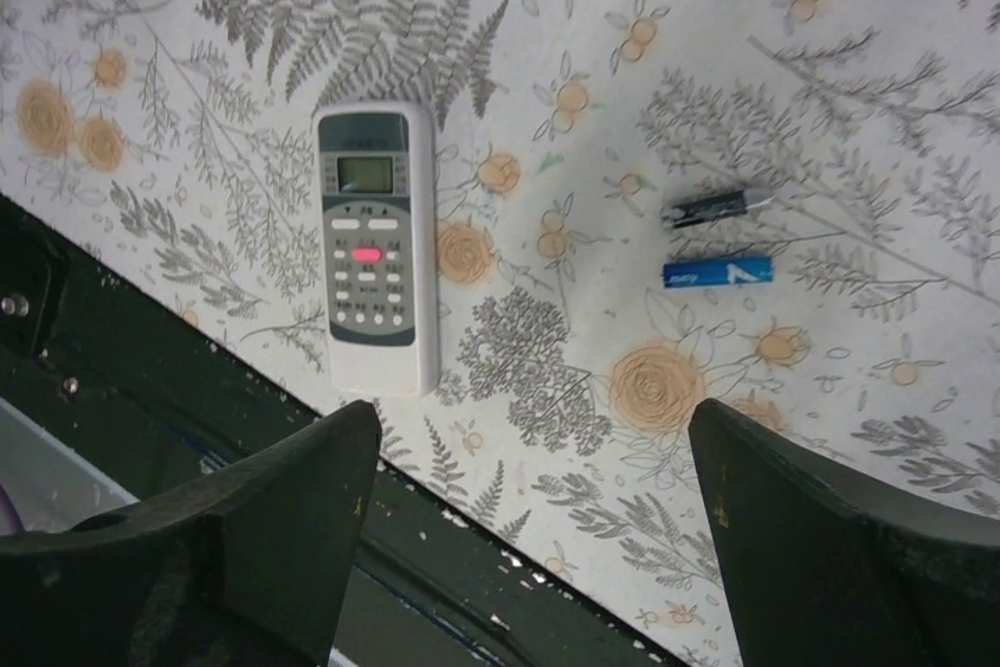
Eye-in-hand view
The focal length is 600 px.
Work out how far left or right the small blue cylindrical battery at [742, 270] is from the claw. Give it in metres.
0.081 metres to the right.
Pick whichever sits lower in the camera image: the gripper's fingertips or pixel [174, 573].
Pixel [174, 573].
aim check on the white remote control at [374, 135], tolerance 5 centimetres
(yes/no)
No.
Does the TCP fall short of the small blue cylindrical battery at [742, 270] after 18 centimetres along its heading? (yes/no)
No.
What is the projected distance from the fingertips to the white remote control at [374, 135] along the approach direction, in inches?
5.9 inches.
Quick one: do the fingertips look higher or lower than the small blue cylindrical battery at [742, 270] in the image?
Lower.
